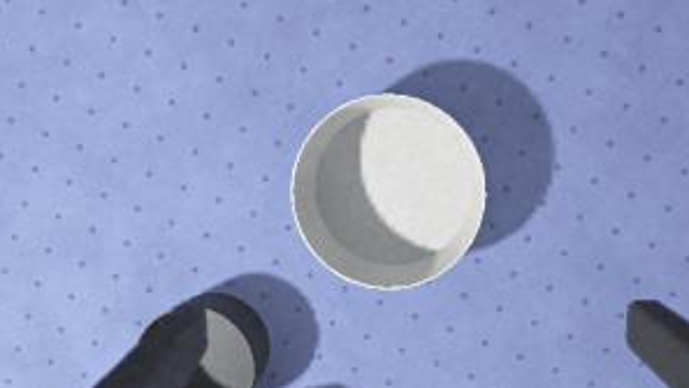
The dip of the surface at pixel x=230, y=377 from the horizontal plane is 0 deg.
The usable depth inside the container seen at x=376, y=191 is 0.058 m.
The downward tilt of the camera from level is 82 deg.
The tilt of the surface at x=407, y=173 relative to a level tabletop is 0 deg.
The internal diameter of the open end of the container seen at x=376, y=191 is 0.130 m.
